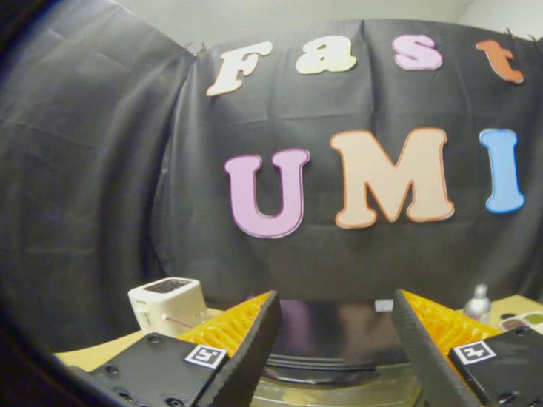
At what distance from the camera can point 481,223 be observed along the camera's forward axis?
20.97 inches

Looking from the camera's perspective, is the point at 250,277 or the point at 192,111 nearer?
the point at 250,277

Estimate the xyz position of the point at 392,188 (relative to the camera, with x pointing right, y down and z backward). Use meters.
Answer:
(0.346, -0.051, -0.638)

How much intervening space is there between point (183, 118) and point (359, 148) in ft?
2.572

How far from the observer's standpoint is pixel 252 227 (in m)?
0.787

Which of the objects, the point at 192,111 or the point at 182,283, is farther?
the point at 192,111

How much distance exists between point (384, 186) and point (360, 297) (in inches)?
15.61

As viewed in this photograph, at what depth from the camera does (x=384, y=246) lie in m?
0.636

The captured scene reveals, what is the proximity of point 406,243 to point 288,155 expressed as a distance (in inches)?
18.85

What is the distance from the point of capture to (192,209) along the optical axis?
2.932 ft

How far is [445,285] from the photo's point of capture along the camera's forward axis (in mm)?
561

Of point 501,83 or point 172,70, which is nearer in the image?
point 501,83

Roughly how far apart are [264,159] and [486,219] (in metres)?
0.758

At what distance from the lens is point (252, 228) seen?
78.7 centimetres

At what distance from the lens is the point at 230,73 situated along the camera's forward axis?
3.128ft

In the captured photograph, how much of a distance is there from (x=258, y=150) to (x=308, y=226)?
336 mm

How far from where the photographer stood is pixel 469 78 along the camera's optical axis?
0.554 meters

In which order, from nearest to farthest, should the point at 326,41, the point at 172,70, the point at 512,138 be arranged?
the point at 512,138 < the point at 326,41 < the point at 172,70

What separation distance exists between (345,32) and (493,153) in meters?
0.851

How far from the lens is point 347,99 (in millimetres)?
717

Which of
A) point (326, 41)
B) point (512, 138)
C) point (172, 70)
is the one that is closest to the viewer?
point (512, 138)

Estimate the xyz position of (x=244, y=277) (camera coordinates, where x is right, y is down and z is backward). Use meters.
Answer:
(-0.103, 0.284, -0.798)

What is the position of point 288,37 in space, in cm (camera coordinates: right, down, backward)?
(0.7, -88.8, -88.9)
